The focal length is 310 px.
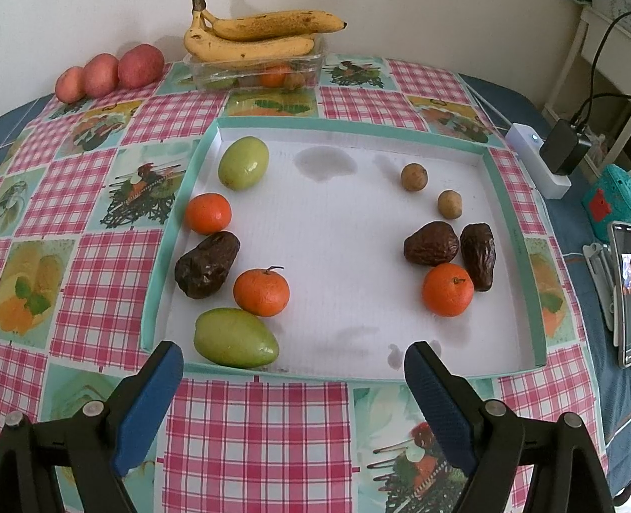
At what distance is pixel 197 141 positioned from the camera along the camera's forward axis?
1.009 ft

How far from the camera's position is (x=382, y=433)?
18.0cm

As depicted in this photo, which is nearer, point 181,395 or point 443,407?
point 443,407

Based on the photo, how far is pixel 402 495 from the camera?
0.154 meters

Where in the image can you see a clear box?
(243, 76)

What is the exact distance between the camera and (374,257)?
0.245 meters

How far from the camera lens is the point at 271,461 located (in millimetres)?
165

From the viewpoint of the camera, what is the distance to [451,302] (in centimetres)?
20.1

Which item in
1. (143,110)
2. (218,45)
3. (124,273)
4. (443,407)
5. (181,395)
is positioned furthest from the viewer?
(143,110)

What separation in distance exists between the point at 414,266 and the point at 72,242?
32.5 centimetres

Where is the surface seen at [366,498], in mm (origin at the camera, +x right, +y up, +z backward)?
(37, -156, -153)

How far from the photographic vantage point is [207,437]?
170 mm

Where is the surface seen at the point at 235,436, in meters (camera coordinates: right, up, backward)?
(-0.051, -0.118, -0.173)

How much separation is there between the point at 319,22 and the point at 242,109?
0.544 feet

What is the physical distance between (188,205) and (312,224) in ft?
0.339

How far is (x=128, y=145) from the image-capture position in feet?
1.003

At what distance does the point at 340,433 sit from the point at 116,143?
1.291 feet

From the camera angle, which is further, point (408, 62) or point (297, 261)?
point (408, 62)

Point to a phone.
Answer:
(630,288)
